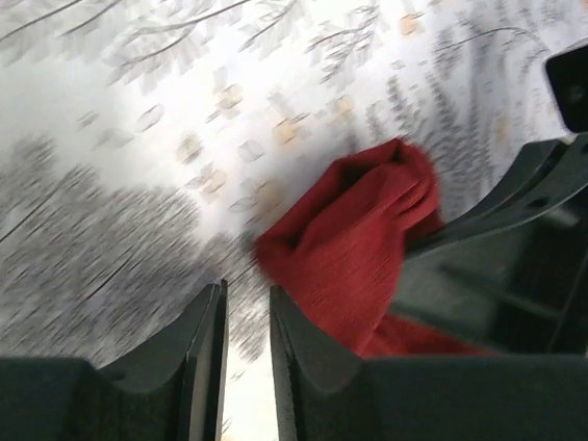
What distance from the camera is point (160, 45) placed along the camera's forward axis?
12.7 centimetres

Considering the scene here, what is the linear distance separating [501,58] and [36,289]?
268 millimetres

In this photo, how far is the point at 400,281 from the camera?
0.576 feet

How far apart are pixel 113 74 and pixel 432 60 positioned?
0.158 m

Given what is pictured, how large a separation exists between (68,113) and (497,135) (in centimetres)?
24.5

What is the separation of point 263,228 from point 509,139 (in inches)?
7.85

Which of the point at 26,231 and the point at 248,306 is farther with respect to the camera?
the point at 248,306

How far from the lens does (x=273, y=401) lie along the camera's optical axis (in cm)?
17.5

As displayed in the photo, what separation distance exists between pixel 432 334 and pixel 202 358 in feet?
0.430

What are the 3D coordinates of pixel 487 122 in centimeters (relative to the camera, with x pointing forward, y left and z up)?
(26.8, -11.0, 5.6)

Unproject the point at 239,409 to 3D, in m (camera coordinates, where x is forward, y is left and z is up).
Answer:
(0.164, 0.020, -0.071)

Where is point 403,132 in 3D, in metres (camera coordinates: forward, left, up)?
(0.213, -0.050, 0.040)

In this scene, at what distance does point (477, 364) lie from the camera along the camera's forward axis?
35 millimetres

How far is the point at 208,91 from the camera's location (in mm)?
139

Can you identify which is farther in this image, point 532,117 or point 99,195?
point 532,117

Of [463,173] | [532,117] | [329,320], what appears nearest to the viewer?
[329,320]

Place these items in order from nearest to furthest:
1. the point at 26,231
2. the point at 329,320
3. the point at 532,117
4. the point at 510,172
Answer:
the point at 26,231 → the point at 329,320 → the point at 510,172 → the point at 532,117

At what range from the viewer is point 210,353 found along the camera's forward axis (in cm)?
10.5

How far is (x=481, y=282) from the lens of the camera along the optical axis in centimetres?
18.3

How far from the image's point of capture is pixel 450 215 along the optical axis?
25.2 cm

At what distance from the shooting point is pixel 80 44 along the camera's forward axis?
0.112 meters

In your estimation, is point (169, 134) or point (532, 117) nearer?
point (169, 134)

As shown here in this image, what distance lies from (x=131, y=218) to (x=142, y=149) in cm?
2.0
